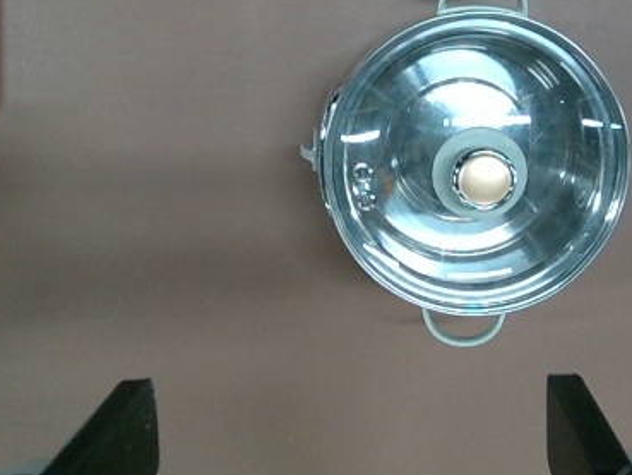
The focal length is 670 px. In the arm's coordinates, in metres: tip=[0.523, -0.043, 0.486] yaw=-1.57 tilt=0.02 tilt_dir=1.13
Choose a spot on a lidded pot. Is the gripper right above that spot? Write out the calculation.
Lidded pot: pixel (475, 177)
Going straight down, the gripper lands at: (388, 161)
Gap right in the image ≈ 0.064 m
Gap up in the image ≈ 0.004 m
Image right, in the arm's axes = (cos(yaw), sin(yaw)) = (cos(-1.57), sin(-1.57)) = (0.001, -1.000)
Image up, in the arm's axes = (-sin(yaw), cos(yaw)) = (1.000, 0.001)
Move = gap right × image right + gap up × image up = 0.064 × (0.001, -1.000) + 0.004 × (1.000, 0.001) = (0.004, -0.064) m
New position = tip + move = (0.523, -0.043) + (0.004, -0.064) = (0.527, -0.107) m
Distance to move = √(0.004² + (-0.064)²) = 0.064 m
Lined up (within 0.02 m)? 0.064 ≥ 0.02, so no
